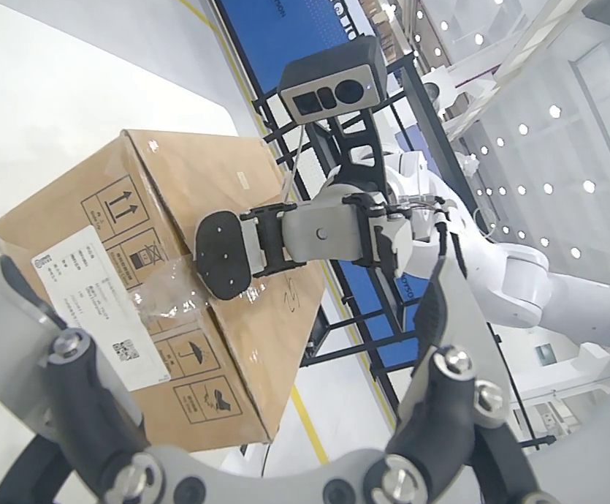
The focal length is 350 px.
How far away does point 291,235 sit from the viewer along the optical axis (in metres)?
0.25

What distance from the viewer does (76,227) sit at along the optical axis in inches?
9.28

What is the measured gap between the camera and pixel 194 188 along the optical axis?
265mm

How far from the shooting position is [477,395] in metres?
0.08

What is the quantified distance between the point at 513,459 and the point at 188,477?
0.222 ft

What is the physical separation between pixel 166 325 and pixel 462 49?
7.24 meters

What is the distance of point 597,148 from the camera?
5565mm

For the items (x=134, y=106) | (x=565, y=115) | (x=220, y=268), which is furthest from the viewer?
(x=565, y=115)

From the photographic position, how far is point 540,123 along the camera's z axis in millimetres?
5802

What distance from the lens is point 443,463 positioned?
65 millimetres

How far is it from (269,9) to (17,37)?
10.925 feet

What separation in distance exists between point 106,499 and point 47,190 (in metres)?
0.25

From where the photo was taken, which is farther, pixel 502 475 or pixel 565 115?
pixel 565 115

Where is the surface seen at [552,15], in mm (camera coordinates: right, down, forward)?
(3348, -3175, 4766)

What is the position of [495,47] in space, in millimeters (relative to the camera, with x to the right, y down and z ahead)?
(3009, -3211, 5639)

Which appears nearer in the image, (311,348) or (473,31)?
(311,348)

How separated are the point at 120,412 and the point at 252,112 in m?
3.35

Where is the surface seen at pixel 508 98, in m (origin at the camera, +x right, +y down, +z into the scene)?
(3.391, -2.563, 6.047)

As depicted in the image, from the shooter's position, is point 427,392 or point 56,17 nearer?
point 427,392

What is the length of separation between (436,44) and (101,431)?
7.33m

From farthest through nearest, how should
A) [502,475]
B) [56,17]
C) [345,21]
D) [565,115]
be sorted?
[565,115] → [345,21] → [56,17] → [502,475]

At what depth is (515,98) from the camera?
5.97 m

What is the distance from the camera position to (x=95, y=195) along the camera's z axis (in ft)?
0.74
